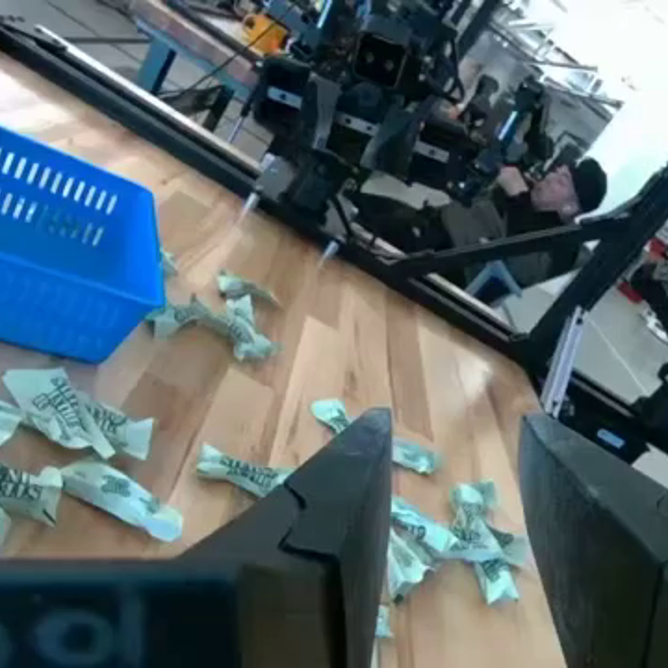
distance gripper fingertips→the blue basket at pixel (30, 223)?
roughly 383 millimeters
